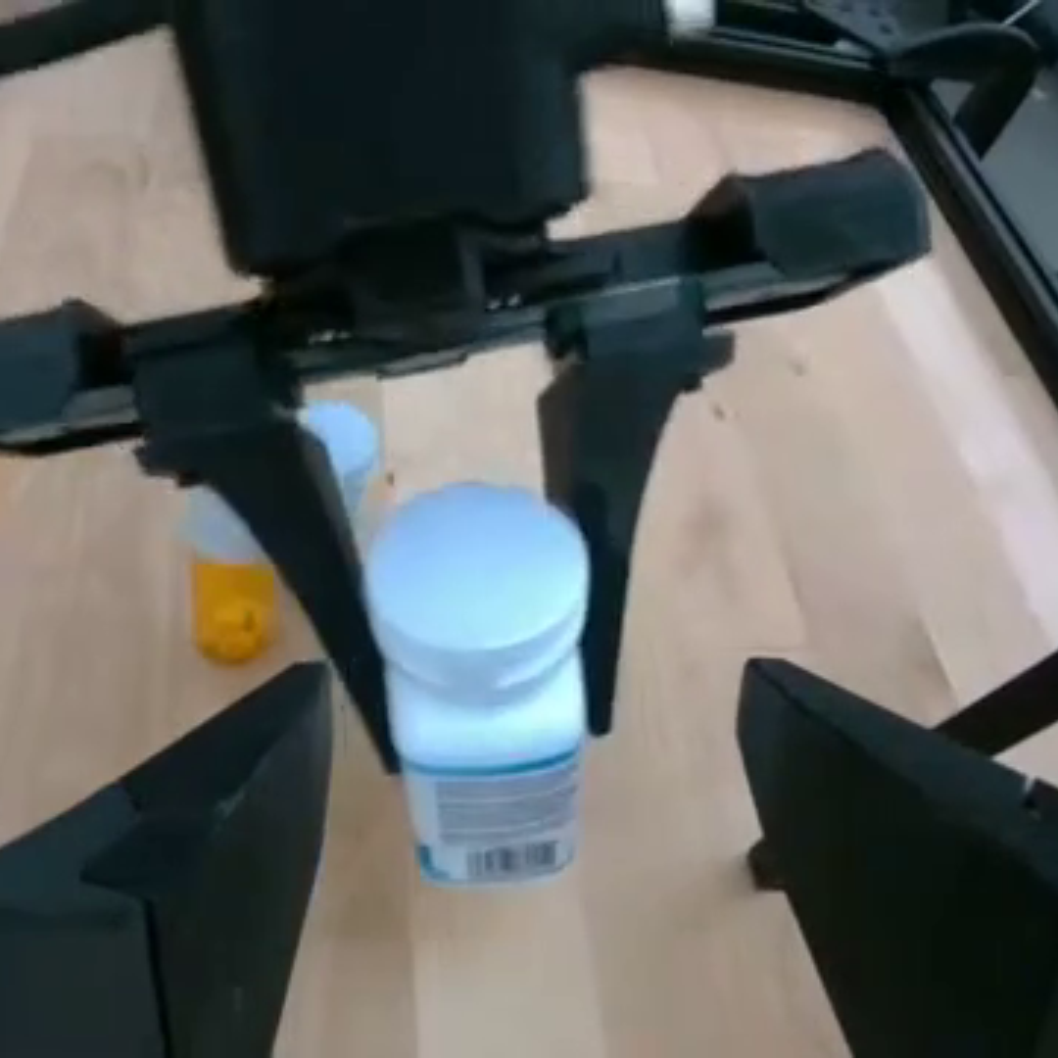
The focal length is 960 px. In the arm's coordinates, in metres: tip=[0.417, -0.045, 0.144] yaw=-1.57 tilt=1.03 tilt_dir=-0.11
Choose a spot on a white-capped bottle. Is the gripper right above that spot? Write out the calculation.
White-capped bottle: at (483, 692)
Spot straight below the gripper: (376, 997)
Error right in the picture ≈ 0.005 m
Error up in the picture ≈ 0.027 m
Picture right, in the arm's axes = (cos(yaw), sin(yaw)) = (cos(-1.57), sin(-1.57)) = (0.001, -1.000)
Picture up, in the arm's axes = (-sin(yaw), cos(yaw)) = (1.000, 0.001)
Move = error right · picture right + error up · picture up = 0.005 · (0.001, -1.000) + 0.027 · (1.000, 0.001) = (0.027, -0.005) m
New position = tip + move = (0.417, -0.045) + (0.027, -0.005) = (0.444, -0.050) m
Distance to move = √(0.027² + (-0.005)²) = 0.027 m
Lined up (within 0.02 m)? 0.027 ≥ 0.02, so no
